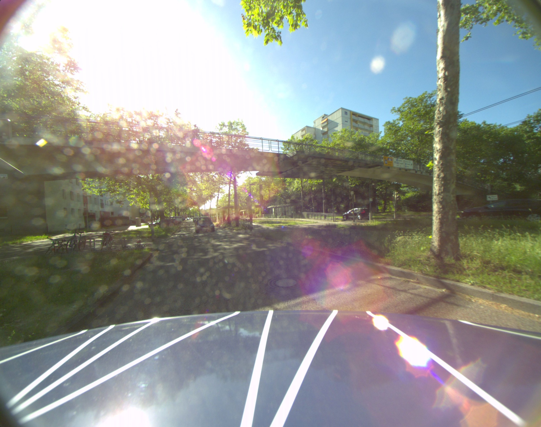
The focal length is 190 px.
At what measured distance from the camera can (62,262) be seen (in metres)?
7.33

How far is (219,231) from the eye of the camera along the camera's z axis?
62.9ft

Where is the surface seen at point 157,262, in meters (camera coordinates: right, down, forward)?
(-4.52, 1.85, 7.53)

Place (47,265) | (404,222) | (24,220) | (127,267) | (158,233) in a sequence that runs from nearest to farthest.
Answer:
(127,267), (47,265), (404,222), (158,233), (24,220)

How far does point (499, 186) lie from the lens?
31.5 meters

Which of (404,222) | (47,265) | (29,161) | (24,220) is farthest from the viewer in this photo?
(24,220)

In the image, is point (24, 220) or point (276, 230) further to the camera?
point (24, 220)

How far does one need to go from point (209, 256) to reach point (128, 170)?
7052 millimetres

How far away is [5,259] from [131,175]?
628 centimetres

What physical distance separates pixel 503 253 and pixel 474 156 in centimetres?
4990

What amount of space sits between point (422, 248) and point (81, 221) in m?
46.5

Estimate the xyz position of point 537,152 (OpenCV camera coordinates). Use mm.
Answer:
(38027, -8996, 27134)

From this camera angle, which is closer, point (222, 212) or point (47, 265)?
point (47, 265)

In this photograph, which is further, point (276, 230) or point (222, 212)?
point (222, 212)

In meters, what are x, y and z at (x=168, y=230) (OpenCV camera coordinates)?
(-11.84, 1.74, 21.89)

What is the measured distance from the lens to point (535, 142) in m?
26.1

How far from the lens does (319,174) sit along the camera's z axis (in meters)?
19.0

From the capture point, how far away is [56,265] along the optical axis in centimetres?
651

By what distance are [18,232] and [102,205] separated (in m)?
24.4

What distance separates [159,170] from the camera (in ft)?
35.9

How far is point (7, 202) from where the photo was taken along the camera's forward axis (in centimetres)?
2235

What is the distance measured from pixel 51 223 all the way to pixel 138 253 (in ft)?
90.1

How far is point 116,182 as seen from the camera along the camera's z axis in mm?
21252
